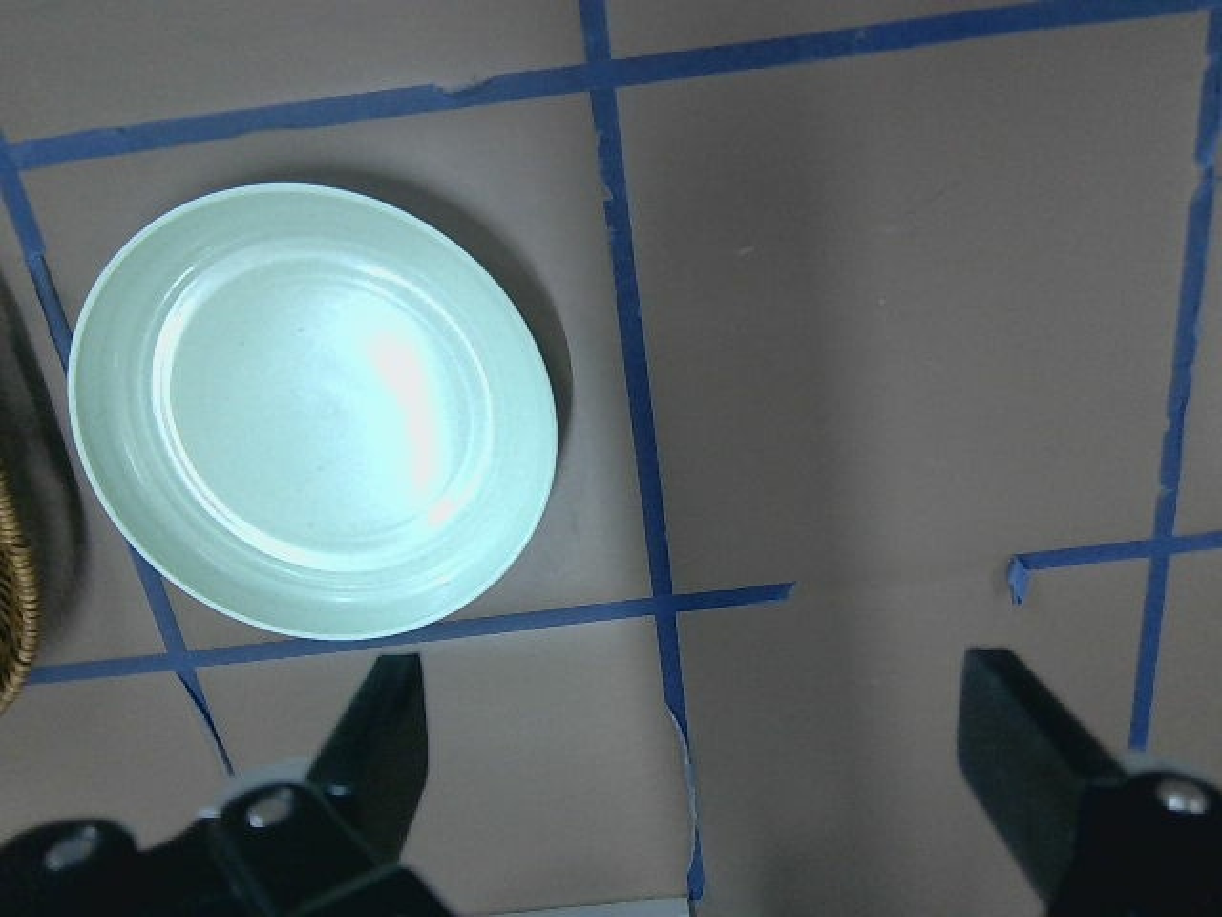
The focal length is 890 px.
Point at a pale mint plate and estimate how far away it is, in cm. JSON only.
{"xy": [312, 405], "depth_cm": 38.2}
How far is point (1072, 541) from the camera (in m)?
0.42
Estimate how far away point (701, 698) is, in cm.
45.1
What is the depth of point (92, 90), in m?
0.34
